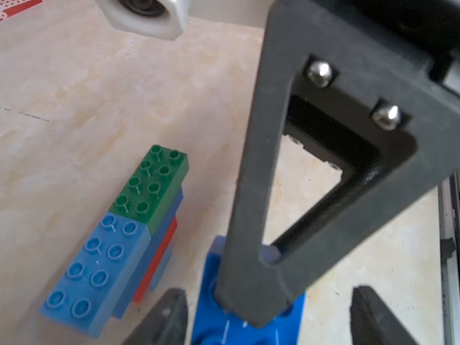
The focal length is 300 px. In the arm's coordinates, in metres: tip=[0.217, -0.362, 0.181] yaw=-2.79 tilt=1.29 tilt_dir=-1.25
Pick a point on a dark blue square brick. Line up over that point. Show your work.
Dark blue square brick: pixel (245, 341)
Where the gripper would land: (266, 302)
Error right in the image ≈ -0.006 m
Error up in the image ≈ -0.008 m
Image right, in the arm's axes = (cos(yaw), sin(yaw)) = (cos(-2.79), sin(-2.79)) = (-0.939, -0.344)
Image up, in the arm's axes = (-sin(yaw), cos(yaw)) = (0.344, -0.939)
Move = error right · image right + error up · image up = -0.006 · (-0.939, -0.344) + (-0.008) · (0.344, -0.939) = (0.003, 0.010) m
Goal = tip + move = (0.217, -0.362) + (0.003, 0.010) = (0.220, -0.352) m
Length of the move = √(0.003² + 0.010²) = 0.010 m
Lined up before moving (within 0.02 m)? 0.010 < 0.02, so yes
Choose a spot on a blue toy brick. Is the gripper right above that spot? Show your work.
Blue toy brick: pixel (120, 248)
Where the gripper would land: (266, 302)
Error right in the image ≈ -0.089 m
Error up in the image ≈ 0.062 m
Image right, in the arm's axes = (cos(yaw), sin(yaw)) = (cos(-2.79), sin(-2.79)) = (-0.939, -0.344)
Image up, in the arm's axes = (-sin(yaw), cos(yaw)) = (0.344, -0.939)
Move = error right · image right + error up · image up = -0.089 · (-0.939, -0.344) + 0.062 · (0.344, -0.939) = (0.105, -0.028) m
Goal = tip + move = (0.217, -0.362) + (0.105, -0.028) = (0.322, -0.390) m
Length of the move = √(0.105² + (-0.028)²) = 0.109 m
Lined up (within 0.02 m)? 0.109 ≥ 0.02, so no
